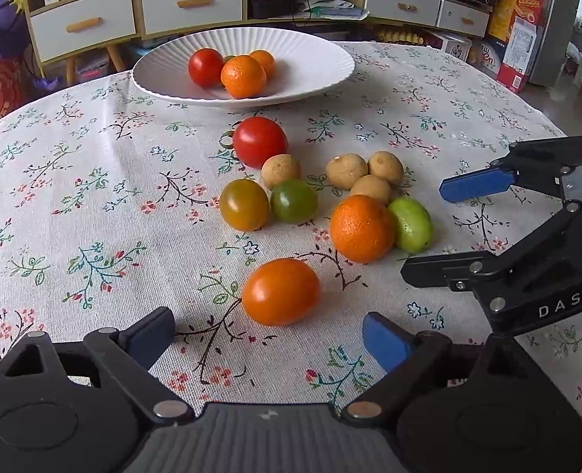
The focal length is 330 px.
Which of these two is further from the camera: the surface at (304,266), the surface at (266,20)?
Farther: the surface at (266,20)
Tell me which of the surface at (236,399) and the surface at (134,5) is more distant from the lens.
The surface at (134,5) is the more distant one.
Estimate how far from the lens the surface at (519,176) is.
It's roughly 17.1 cm from the lens.
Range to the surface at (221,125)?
Close to 25.4 cm.
